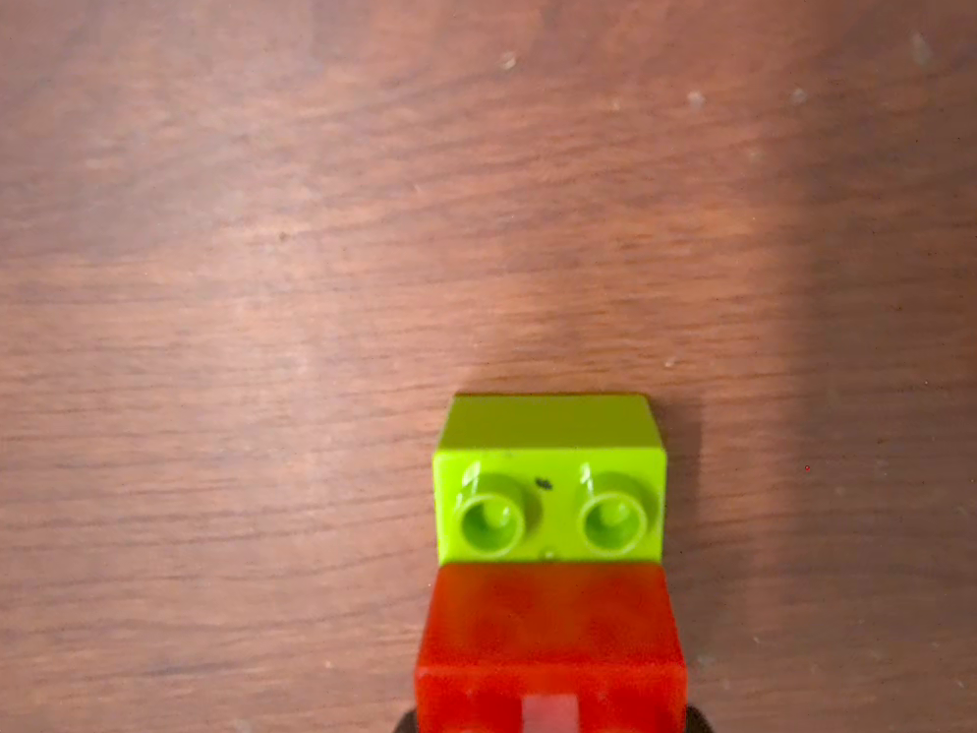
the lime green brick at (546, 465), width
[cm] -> Roughly 3.2 cm.
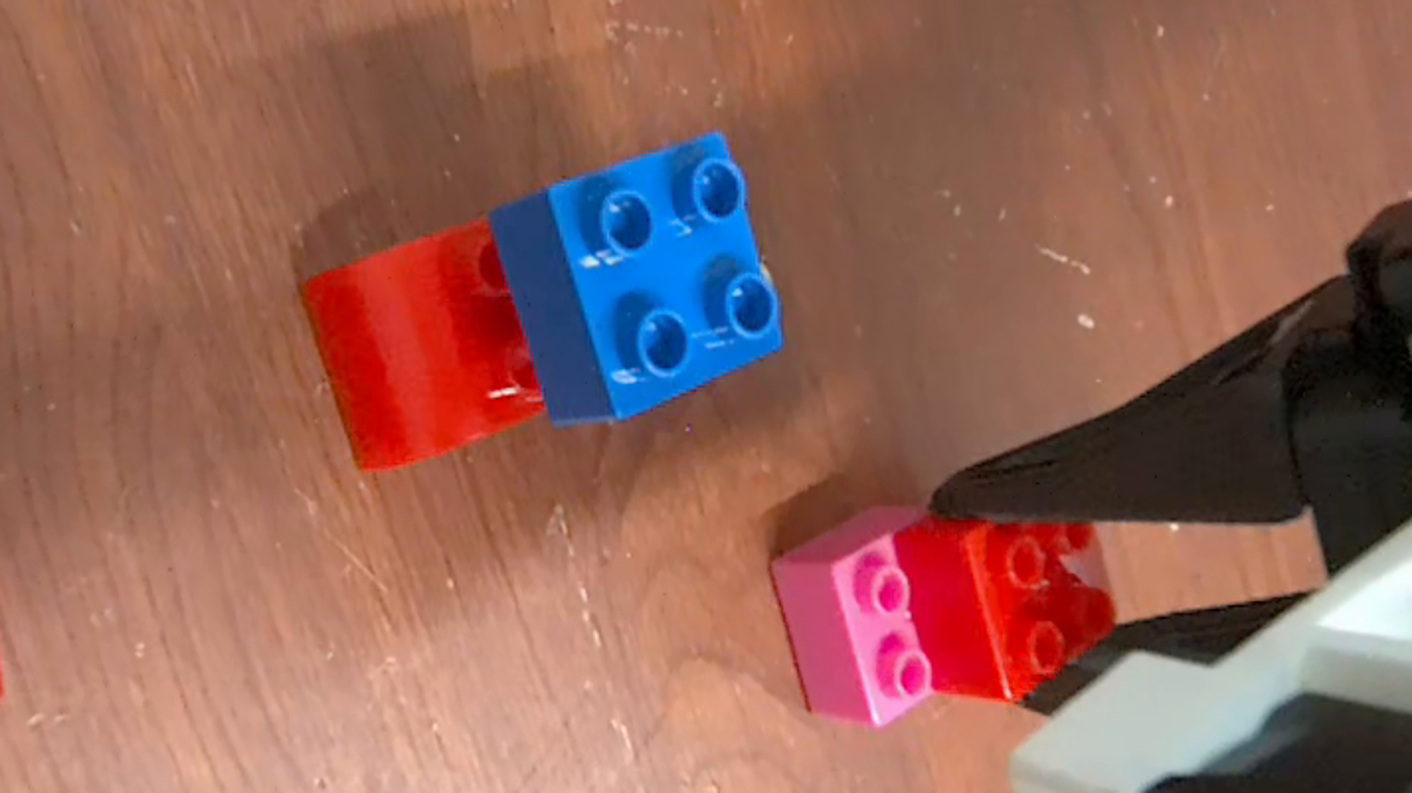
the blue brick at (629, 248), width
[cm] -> Roughly 3.6 cm.
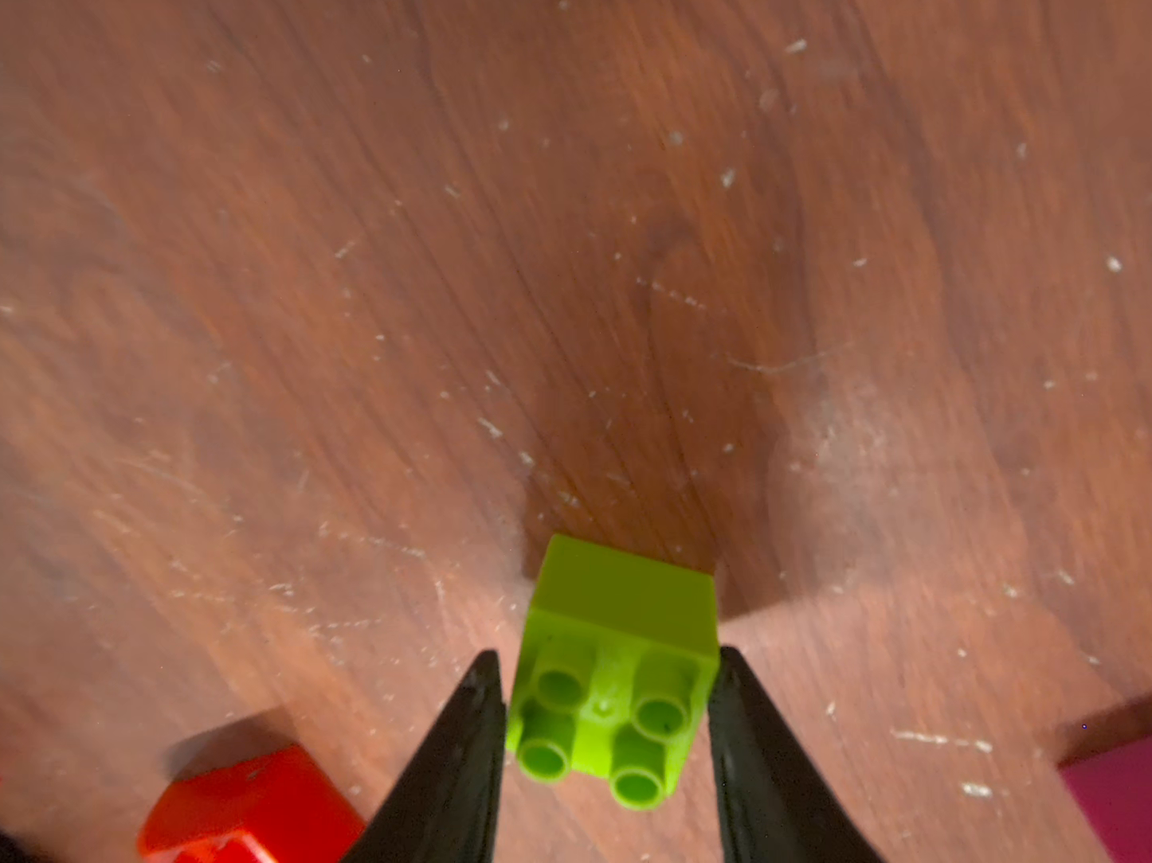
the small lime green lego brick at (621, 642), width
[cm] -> Roughly 3.2 cm.
